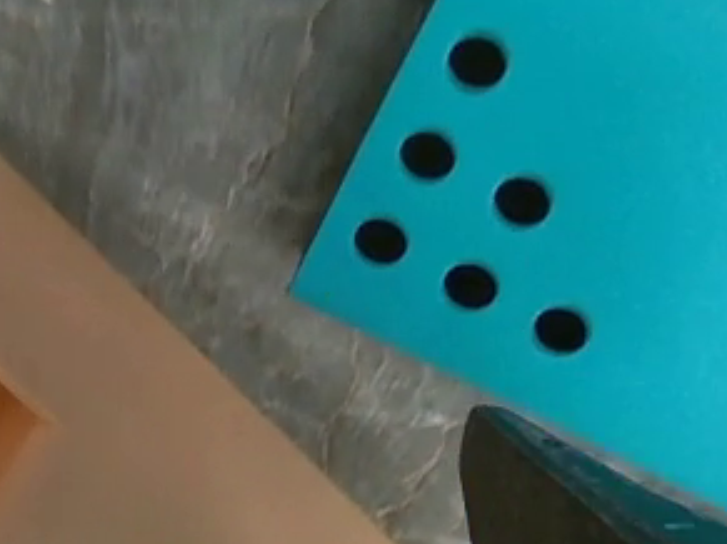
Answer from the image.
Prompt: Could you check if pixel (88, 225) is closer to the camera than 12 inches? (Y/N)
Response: Y

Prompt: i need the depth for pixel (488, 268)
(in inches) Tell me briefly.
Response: 6.5 inches.

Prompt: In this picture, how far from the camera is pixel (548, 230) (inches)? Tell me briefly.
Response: Roughly 6.4 inches.

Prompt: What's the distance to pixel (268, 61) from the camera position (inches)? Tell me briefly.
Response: It's about 6.9 inches away.

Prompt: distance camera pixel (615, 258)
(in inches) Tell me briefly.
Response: I'd estimate 6.4 inches.

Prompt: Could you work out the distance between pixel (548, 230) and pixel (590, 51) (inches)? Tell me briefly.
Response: Looks like 1.0 inches.

